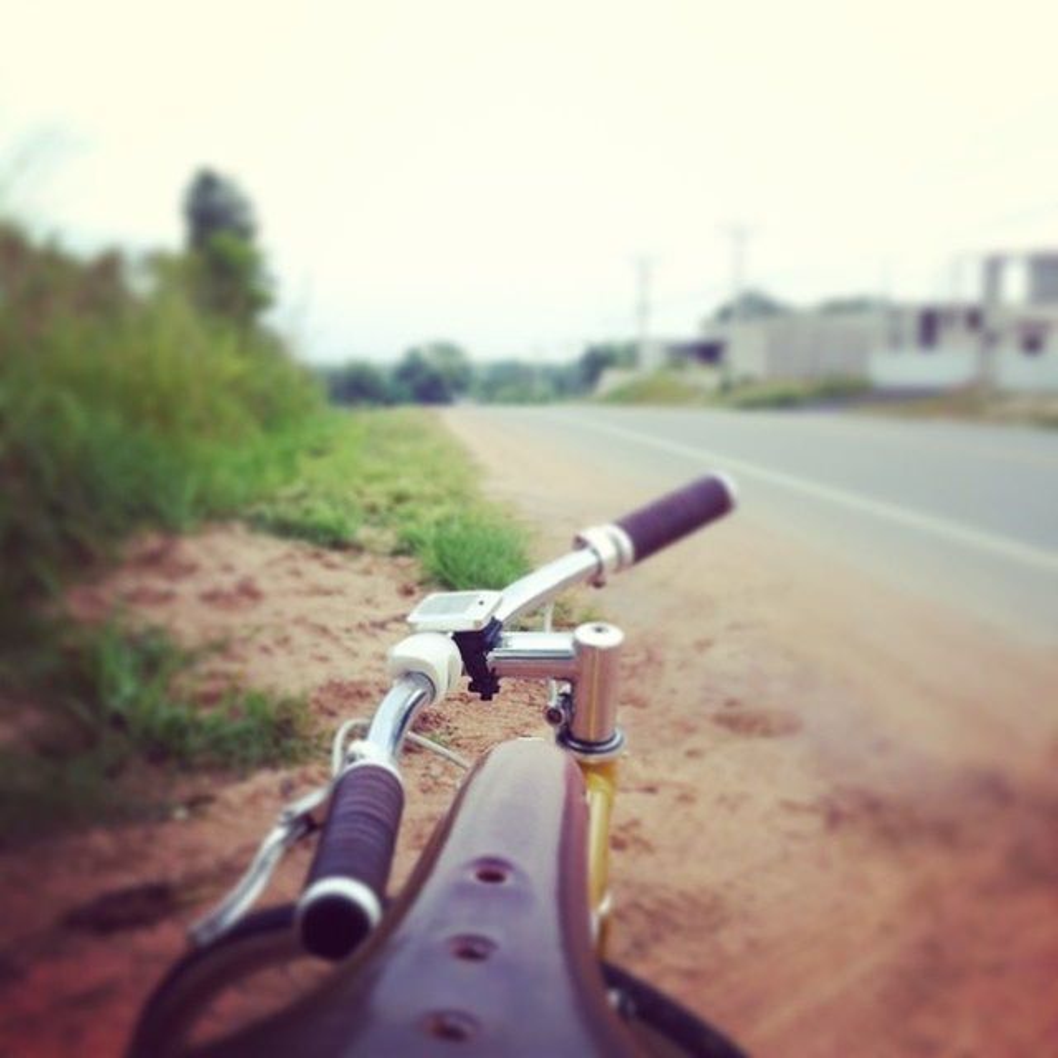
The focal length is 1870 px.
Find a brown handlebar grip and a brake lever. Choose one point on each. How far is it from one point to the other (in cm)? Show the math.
Brown handlebar grip: pixel (351, 862), depth ≈ 83.4 cm
Brake lever: pixel (260, 868), depth ≈ 89.0 cm
Gap in the image plane ≈ 5.0 cm
Depth gap = 89.0 - 83.4 = 5.6 cm
Total distance = √(gap in the image plane² + depth gap²) = √(5.0² + 5.6²) = 7.5 cm
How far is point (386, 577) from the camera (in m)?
1.260
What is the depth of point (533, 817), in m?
0.961
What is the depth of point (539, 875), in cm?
91.4
